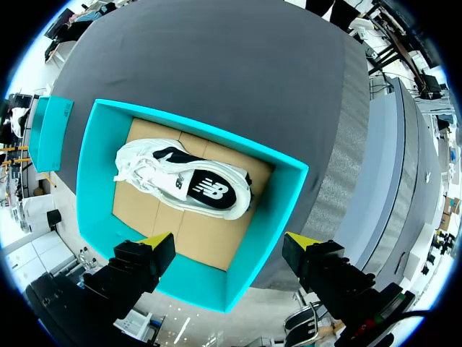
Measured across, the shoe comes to 0.09 m.
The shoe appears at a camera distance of 0.22 m.
